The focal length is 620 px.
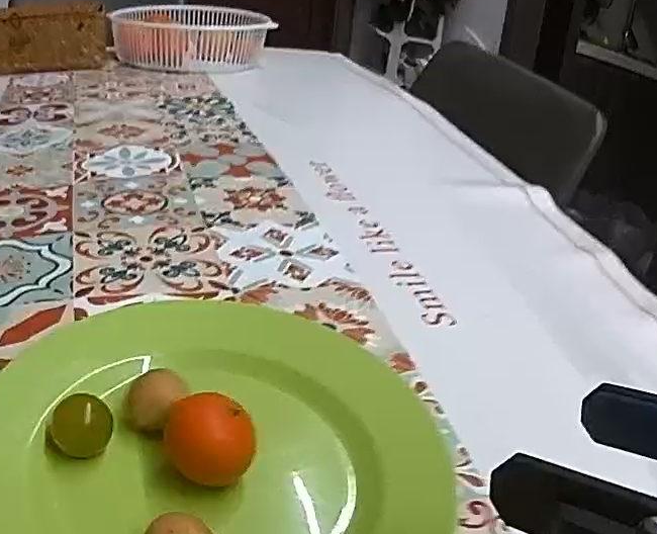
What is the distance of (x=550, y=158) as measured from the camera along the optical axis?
2.270 ft

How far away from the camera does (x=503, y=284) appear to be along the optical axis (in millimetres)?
472

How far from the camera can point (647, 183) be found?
2.290 meters

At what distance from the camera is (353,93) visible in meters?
0.900

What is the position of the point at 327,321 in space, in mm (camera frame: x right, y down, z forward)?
(0, 33, 382)

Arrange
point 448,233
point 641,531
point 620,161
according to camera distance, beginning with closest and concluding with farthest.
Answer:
point 641,531
point 448,233
point 620,161

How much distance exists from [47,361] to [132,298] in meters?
0.094

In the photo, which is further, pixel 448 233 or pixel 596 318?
pixel 448 233

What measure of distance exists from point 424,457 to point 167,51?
796mm

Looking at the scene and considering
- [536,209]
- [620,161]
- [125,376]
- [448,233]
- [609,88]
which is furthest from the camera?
[620,161]

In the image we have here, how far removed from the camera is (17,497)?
21.3 centimetres

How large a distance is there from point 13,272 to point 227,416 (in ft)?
0.715

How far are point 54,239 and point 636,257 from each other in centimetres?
225.6

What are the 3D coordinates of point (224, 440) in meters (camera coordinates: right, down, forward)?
(-0.040, 0.068, 0.236)

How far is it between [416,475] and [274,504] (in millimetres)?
65

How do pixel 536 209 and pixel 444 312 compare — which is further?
pixel 536 209

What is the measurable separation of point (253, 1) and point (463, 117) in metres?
1.709

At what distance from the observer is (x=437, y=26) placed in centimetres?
209.4

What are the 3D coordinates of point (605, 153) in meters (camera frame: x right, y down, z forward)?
(1.052, -0.461, 2.159)

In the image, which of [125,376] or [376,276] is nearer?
[125,376]

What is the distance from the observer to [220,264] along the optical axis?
16.44 inches

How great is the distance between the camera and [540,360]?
0.394 m

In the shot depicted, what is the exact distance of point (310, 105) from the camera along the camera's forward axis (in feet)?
2.653
